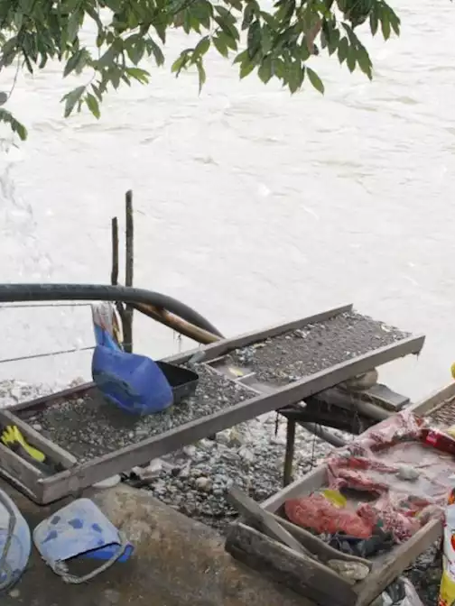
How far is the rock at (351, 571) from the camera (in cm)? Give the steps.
Endpoints: (326, 565), (370, 570)
Physical size ≈ 15.9 cm
Apparent size = √((370 − 326)² + (570 − 565)²) = 44 px
Focal length ≈ 850 px
Depth = focal length × physical size / apparent size = 850 × 15.9 / 44 = 307.2 cm
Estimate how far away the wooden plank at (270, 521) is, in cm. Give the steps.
Endpoints: (228, 487), (311, 557)
Physical size ≈ 42.1 cm
Apparent size = √((311 − 228)² + (557 − 487)²) = 109 px
Depth = focal length × physical size / apparent size = 850 × 42.1 / 109 = 328.3 cm
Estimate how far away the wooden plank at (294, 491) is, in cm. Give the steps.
Endpoints: (266, 510), (329, 471)
Physical size ≈ 31.7 cm
Apparent size = √((329 − 266)² + (510 − 471)²) = 74 px
Depth = focal length × physical size / apparent size = 850 × 31.7 / 74 = 364.1 cm
